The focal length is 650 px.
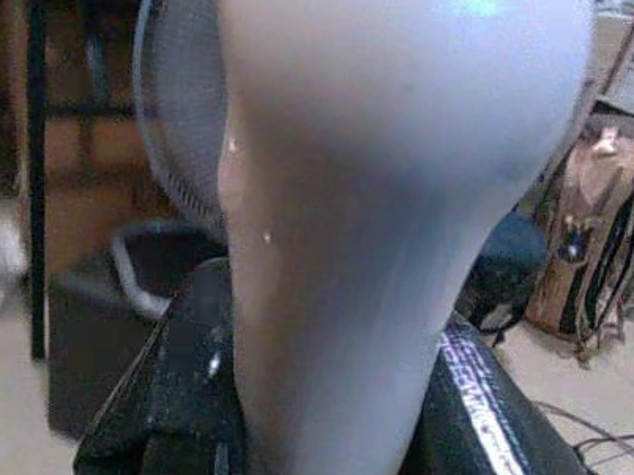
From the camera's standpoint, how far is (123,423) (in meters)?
0.061

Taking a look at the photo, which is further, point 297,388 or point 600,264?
point 600,264

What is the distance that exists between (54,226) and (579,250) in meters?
1.060

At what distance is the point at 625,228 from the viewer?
141.2 cm

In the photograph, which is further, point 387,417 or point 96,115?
point 96,115

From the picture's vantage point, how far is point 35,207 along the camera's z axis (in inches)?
36.58

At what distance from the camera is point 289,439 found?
62 mm

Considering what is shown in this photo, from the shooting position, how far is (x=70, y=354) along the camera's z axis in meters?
0.858

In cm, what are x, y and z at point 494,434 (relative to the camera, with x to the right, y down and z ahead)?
(1.7, 1.9, 6.2)

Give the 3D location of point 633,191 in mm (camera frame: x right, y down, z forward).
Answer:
(640, -93, 1380)

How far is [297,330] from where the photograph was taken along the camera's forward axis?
0.056 m

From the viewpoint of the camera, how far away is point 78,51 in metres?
0.902

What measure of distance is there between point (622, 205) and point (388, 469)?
4.747ft

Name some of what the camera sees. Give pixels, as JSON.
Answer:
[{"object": "broom handle", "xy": [401, 103]}]

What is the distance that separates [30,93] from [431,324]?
91.9 cm

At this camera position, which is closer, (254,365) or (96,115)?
(254,365)

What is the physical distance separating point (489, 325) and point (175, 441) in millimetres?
1254

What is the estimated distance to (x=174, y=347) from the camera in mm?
66
